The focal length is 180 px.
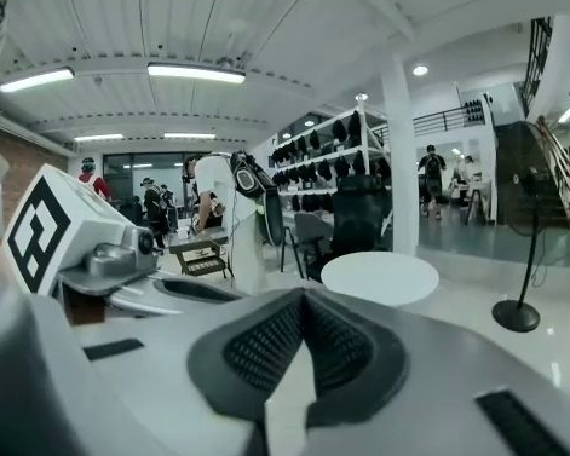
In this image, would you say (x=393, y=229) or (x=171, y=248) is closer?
(x=171, y=248)

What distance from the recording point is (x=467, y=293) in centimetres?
119.0

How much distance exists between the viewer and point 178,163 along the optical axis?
190.70 inches

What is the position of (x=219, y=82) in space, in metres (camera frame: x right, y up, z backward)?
(-1.128, 2.270, -2.319)

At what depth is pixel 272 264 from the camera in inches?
101.73

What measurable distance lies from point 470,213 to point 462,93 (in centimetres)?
619.1

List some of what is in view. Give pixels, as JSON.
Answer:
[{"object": "fan stand", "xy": [516, 313]}]

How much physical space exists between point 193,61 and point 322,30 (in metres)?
1.716

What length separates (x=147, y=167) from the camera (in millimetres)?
4522

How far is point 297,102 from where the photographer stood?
3.035 m

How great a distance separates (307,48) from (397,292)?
8.908 ft

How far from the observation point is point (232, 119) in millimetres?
3773

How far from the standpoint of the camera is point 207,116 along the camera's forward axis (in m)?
3.535

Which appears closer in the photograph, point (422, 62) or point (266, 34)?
point (266, 34)

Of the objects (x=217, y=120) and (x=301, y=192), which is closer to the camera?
(x=301, y=192)

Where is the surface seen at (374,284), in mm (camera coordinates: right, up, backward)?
(328, -222, -631)

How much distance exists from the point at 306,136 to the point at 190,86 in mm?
2164

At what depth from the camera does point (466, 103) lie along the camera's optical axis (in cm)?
393.6
